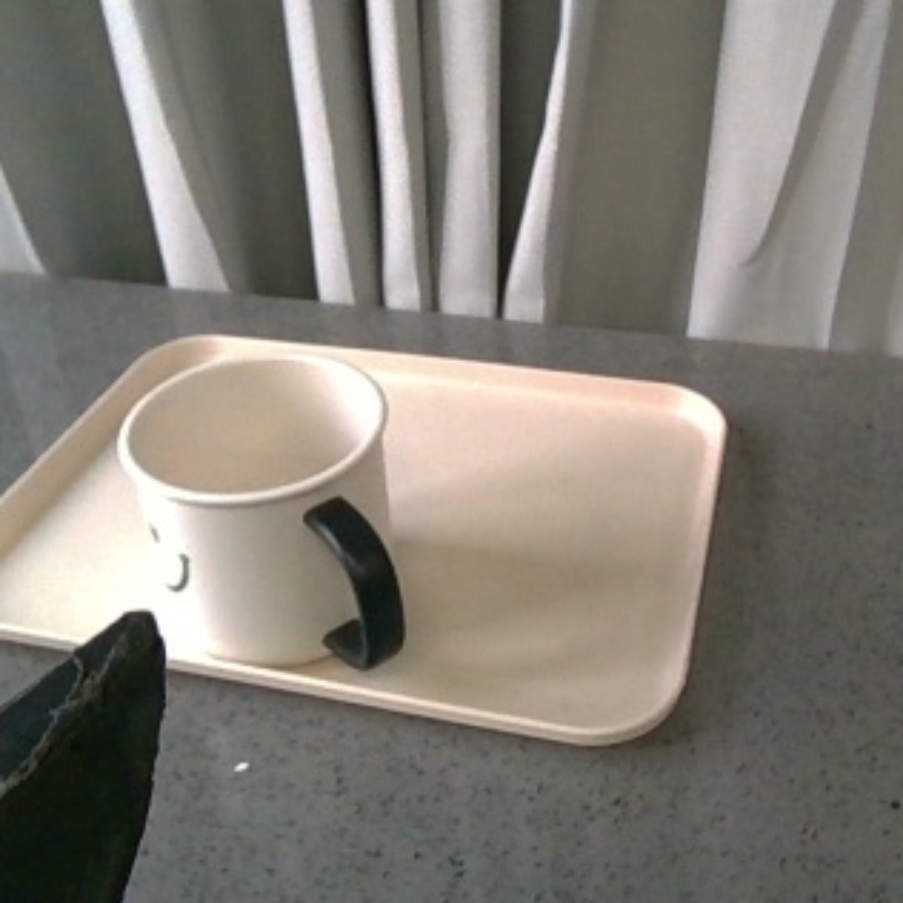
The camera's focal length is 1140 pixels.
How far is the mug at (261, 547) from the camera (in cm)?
44.3
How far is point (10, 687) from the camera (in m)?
0.425
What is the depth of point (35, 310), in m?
0.687
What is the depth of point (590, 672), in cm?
42.7
